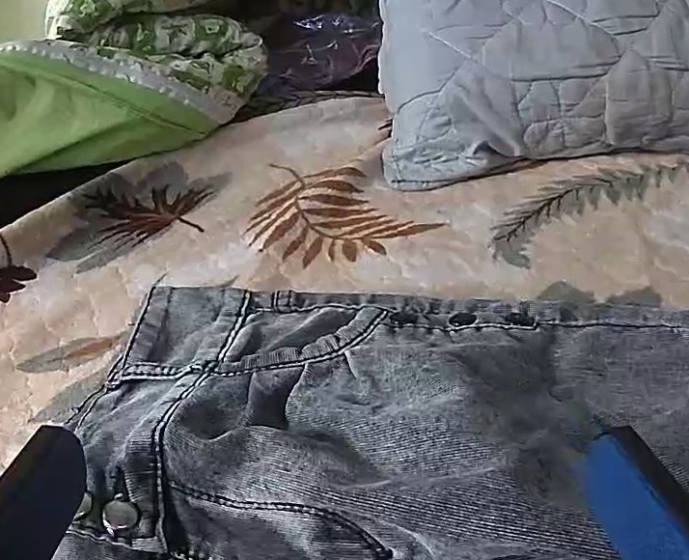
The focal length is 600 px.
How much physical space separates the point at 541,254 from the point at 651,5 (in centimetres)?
25.0

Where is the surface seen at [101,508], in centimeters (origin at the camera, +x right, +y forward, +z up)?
(-10.3, 22.6, -9.8)

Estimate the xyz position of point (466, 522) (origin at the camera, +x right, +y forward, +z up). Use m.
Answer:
(0.042, 0.188, -0.083)

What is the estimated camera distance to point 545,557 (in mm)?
200

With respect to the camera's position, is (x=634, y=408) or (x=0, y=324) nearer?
(x=634, y=408)

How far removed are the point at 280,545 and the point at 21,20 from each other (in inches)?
43.22

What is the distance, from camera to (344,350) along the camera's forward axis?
30.4 cm

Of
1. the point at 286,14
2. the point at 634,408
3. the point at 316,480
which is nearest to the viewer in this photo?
the point at 316,480

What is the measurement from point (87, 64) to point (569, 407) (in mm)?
486

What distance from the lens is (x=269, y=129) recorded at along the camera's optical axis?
585 millimetres

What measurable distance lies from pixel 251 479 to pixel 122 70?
419 millimetres

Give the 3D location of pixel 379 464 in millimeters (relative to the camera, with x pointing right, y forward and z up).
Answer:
(14, 233, -75)

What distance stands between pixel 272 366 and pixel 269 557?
0.343 feet

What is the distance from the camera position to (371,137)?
22.44 inches

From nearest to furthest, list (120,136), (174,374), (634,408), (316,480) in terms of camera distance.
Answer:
1. (316,480)
2. (634,408)
3. (174,374)
4. (120,136)

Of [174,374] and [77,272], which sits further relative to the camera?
[77,272]

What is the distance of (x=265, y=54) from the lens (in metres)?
0.594

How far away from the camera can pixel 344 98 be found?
63.4cm

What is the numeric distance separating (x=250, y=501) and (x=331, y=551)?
0.129 feet

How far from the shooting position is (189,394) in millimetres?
270

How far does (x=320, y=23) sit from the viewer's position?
0.674 m

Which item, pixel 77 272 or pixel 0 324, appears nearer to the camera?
pixel 0 324

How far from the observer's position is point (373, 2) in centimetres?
67.7
